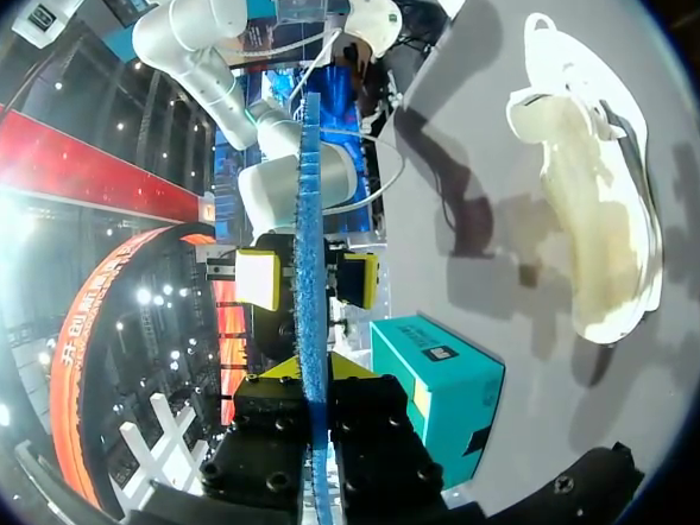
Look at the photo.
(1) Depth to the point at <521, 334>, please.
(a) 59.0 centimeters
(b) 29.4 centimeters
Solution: (b) 29.4 centimeters
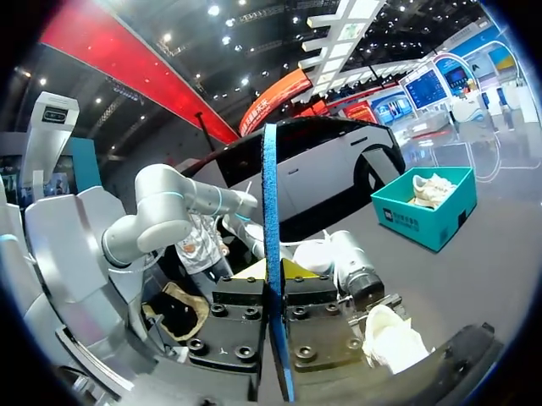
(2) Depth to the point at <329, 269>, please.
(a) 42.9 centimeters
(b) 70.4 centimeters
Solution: (a) 42.9 centimeters
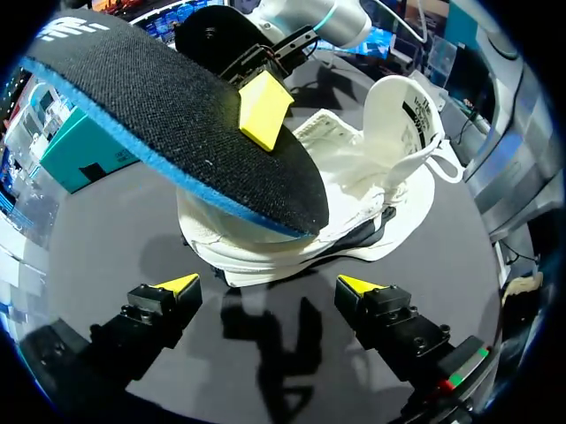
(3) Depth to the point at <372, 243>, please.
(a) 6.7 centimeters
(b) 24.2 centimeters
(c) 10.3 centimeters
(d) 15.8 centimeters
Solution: (d) 15.8 centimeters
